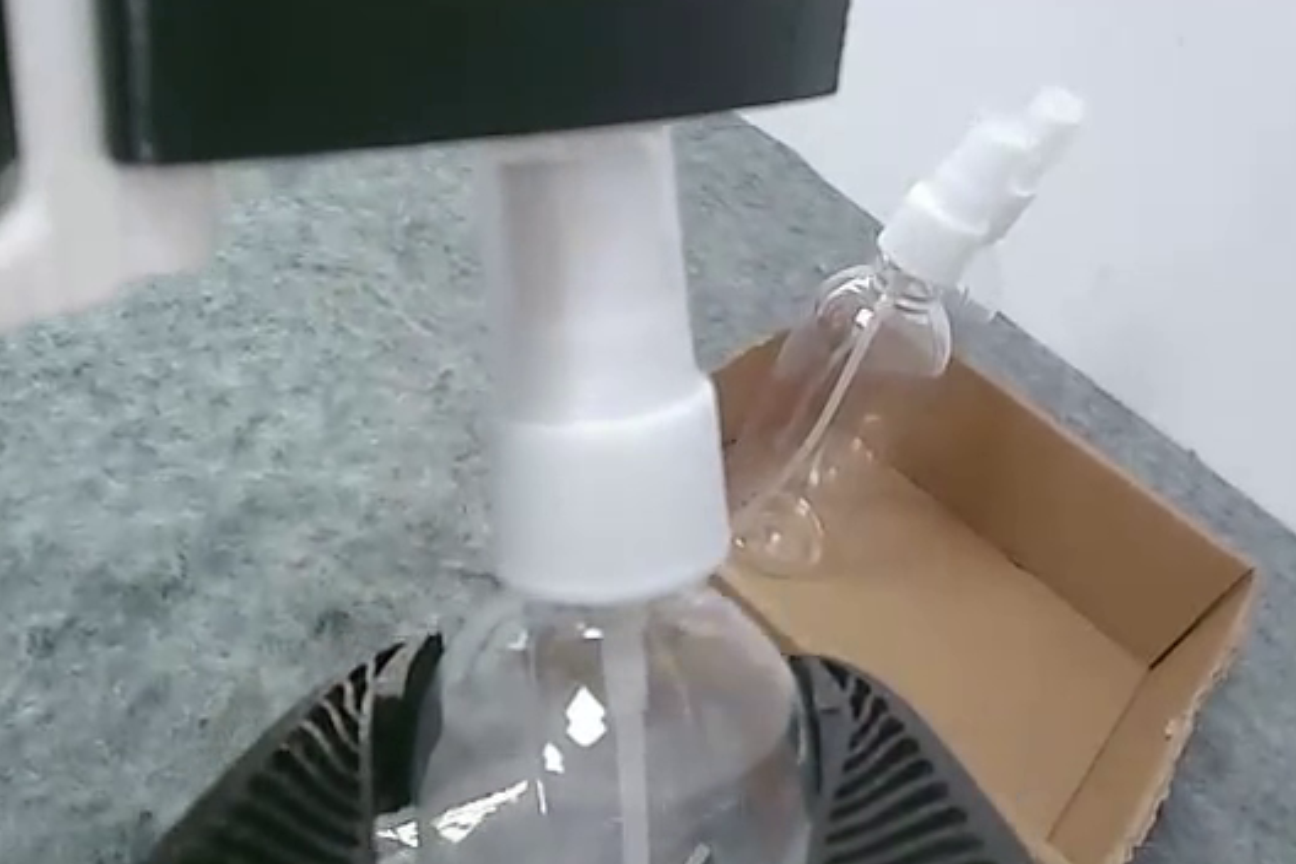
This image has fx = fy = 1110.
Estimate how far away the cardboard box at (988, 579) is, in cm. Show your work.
Actual size ≈ 13.0 cm
Edge pixels: (875, 475), (1179, 754)
Apparent size = √((1179 - 875)² + (754 - 475)²) = 413 px
Distance = focal length × actual size / apparent size = 1110 × 13.0 / 413 = 34.9 cm
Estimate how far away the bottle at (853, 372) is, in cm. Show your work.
Actual size ≈ 14.4 cm
Edge pixels: (739, 551), (1015, 121)
Apparent size = √((1015 - 739)² + (551 - 121)²) = 511 px
Distance = focal length × actual size / apparent size = 1110 × 14.4 / 511 = 31.3 cm
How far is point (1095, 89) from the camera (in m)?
0.459
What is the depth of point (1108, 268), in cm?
47.9
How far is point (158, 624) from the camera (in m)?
0.276
